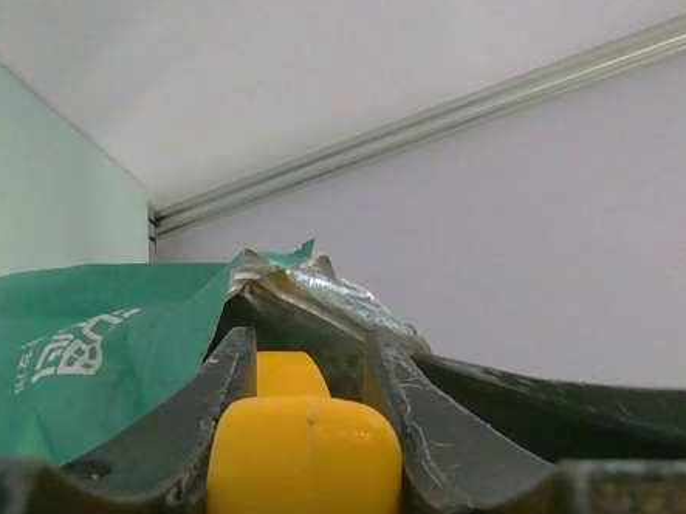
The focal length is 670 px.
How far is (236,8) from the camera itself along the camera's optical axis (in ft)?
2.292

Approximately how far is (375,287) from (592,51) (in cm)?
39.9

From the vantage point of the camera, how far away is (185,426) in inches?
3.45

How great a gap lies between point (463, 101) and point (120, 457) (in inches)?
33.43

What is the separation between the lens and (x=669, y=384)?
679 mm

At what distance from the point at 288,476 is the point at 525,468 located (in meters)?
0.026

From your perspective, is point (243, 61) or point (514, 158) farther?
point (514, 158)

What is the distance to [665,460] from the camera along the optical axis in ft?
0.627

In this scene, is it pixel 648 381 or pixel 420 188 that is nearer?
pixel 648 381

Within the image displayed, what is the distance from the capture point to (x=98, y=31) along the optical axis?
0.689m

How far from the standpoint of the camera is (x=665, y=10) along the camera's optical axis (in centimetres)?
81.1

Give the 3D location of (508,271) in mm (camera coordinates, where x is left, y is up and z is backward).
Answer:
(-193, -18, -785)

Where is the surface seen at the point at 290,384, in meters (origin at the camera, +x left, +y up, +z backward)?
(0.009, -0.022, -0.115)

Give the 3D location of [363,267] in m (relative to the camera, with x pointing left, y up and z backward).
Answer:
(-0.025, -0.013, -0.851)

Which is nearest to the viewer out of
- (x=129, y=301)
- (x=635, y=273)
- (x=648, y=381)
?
(x=129, y=301)

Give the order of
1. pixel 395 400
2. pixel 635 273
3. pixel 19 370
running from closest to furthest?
1. pixel 395 400
2. pixel 19 370
3. pixel 635 273

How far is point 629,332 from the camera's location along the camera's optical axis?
713 millimetres

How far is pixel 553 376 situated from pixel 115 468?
70.2 centimetres

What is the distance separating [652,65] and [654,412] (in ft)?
2.487

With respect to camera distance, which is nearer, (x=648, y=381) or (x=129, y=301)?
(x=129, y=301)

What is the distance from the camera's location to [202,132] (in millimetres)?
848

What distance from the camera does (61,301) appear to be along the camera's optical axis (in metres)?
0.247

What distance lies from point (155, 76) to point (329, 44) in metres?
0.201
